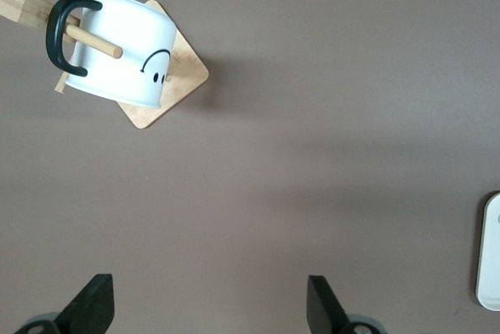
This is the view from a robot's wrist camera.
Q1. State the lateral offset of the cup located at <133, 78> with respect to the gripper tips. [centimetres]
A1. I'd say 7.7 centimetres to the left.

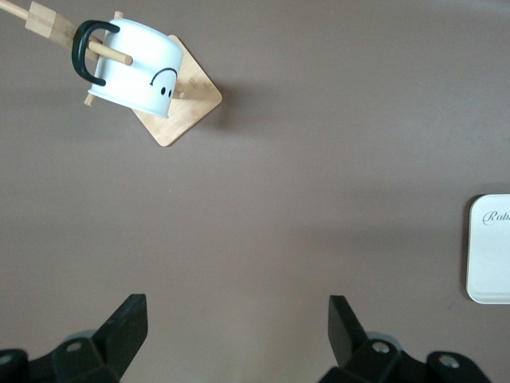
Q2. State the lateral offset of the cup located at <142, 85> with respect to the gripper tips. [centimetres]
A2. I'd say 11.6 centimetres to the left.

